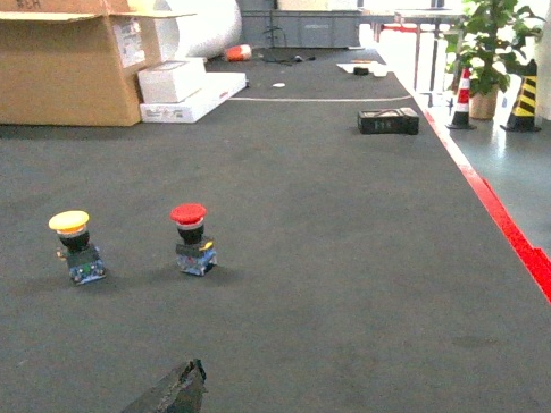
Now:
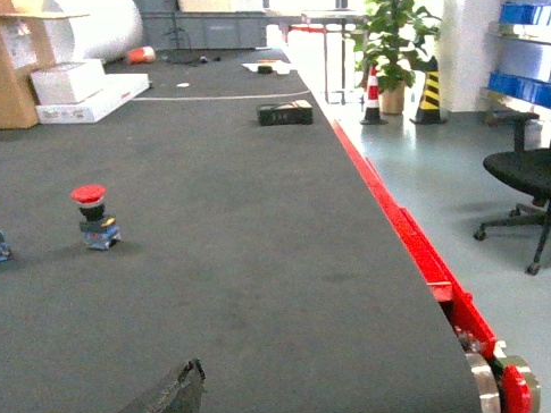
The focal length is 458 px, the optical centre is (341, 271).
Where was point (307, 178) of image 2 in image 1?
[418, 201]
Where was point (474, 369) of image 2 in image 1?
out of view
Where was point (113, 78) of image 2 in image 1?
[212, 77]
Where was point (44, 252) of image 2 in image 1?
[138, 273]
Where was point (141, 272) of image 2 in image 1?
[239, 310]
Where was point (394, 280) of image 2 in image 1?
[543, 353]
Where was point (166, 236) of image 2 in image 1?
[266, 264]
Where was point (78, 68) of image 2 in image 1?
[182, 67]
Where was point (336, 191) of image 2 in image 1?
[453, 219]
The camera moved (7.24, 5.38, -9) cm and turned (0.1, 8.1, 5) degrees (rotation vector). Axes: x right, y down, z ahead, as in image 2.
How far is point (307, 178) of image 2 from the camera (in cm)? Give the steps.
In image 1: (418, 201)
Lens distortion: small
With the camera's turn undone = (418, 201) rotated by (-0.1, -8.1, -5) degrees = (346, 199)
Shift in x = 346 − 307 = 39 px
Pixels from centre = 346 − 341 = 5 px
Depth = (focal length × move right − pixels from centre × move ahead) ÷ shift = (458 × 7.24 − 5 × (-9)) ÷ 39 = (3315.92 − (-45)) ÷ 39 = 3360.92 ÷ 39 = 86.2 cm
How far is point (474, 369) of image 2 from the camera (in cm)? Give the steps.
In image 1: out of view, so can't triangulate
Depth by eye ≈ 43.4 cm
